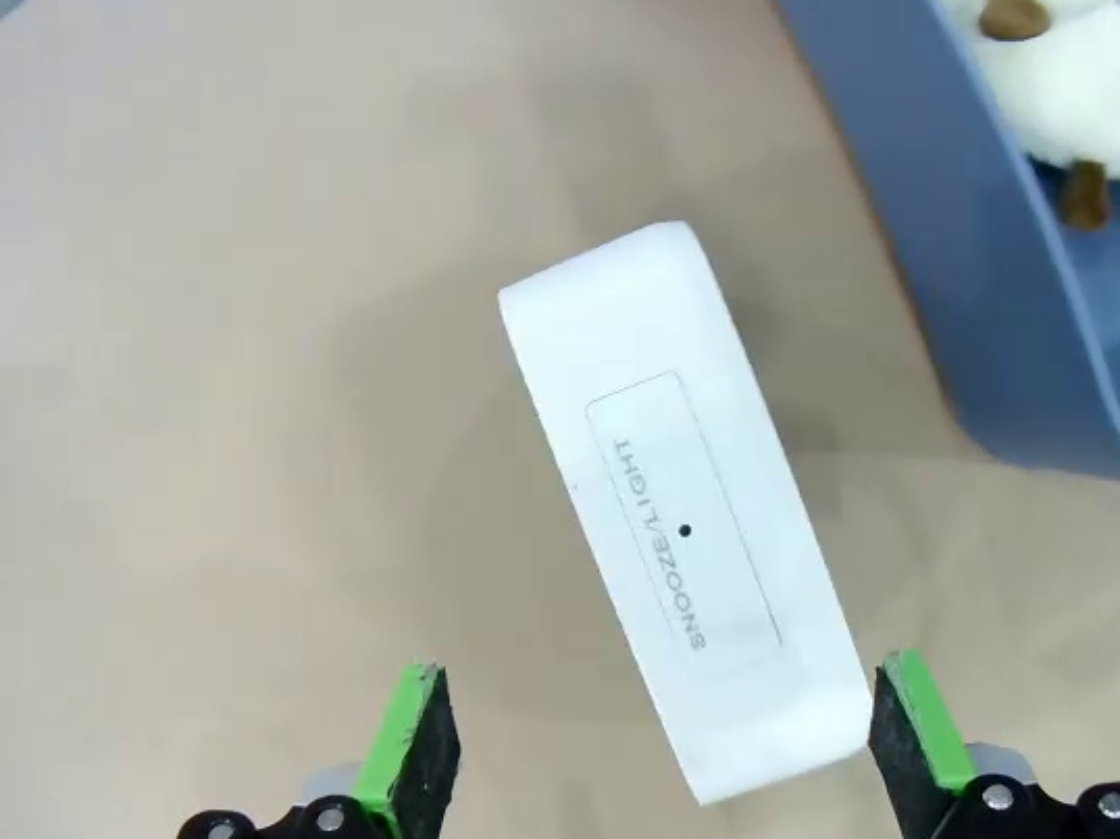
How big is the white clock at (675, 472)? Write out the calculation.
True size ≈ 12.9 cm
Edge pixels: (591, 253), (792, 775)
Size in the image = √((792 − 591)² + (775 − 253)²) = 559 px
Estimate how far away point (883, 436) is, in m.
0.24
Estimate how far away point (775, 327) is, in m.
0.23
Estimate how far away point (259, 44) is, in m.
0.22
